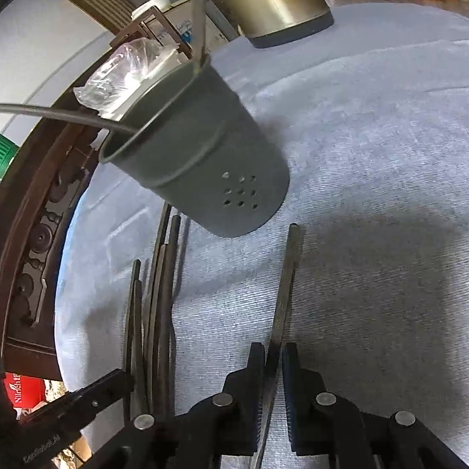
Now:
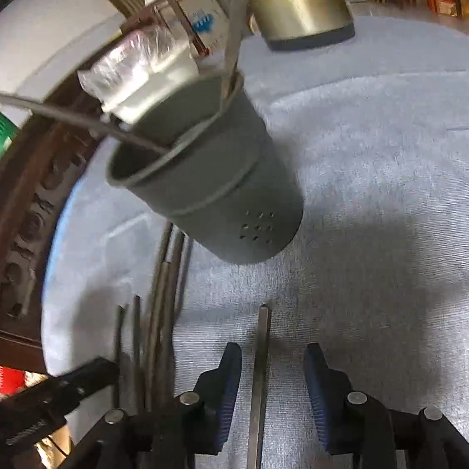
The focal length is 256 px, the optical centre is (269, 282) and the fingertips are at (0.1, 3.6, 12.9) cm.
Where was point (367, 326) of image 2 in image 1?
[360, 277]
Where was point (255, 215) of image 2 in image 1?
[237, 179]
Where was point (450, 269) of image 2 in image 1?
[442, 214]
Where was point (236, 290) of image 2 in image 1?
[230, 260]
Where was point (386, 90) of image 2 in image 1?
[364, 65]
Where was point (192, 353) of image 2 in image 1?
[190, 328]
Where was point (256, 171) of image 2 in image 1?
[231, 136]
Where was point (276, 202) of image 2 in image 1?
[257, 166]
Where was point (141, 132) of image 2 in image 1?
[129, 123]
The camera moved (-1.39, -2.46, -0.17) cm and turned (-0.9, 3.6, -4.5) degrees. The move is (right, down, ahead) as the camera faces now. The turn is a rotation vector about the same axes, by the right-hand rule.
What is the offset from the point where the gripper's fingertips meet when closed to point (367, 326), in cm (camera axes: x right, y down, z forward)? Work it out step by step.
In image 1: (360, 277)
Lens distortion: small
Without the rotation = (360, 277) rotated by (0.9, -3.6, 4.5) degrees = (343, 280)
Disparity in y = 280 - 326 = -46 px
Pixels from centre = 280 - 282 = -2 px
Depth = (focal length * move down - pixels from centre * move ahead) / disparity = (256 * (-2.46) - (-2) * (-0.17)) / (-46) = (-629.76 - 0.34) / (-46) = -630.1 / (-46) = 13.7 cm
Right of the camera ~ 5.6 cm
Down from the camera ~ 2.5 cm
Offset = (right, down, depth) - fingertips = (5.6, 2.5, 13.7) - (0.1, 3.6, 12.9) = (5.5, -1.1, 0.8) cm
Between the fingers? no
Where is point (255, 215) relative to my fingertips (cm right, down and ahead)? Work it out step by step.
In image 1: (237, 179)
Lens distortion: too large to triangulate
Depth by eye ~ 13.1 cm
Right of the camera = (x - centre x) * depth / focal length = (255 - 269) * 13.1 / 256 = -0.7 cm
Down from the camera = (y - centre y) * depth / focal length = (215 - 282) * 13.1 / 256 = -3.4 cm
Offset = (right, down, depth) - fingertips = (-0.7, -3.4, 13.1) - (0.1, 3.6, 12.9) = (-0.8, -7.0, 0.2) cm
Between the fingers? no
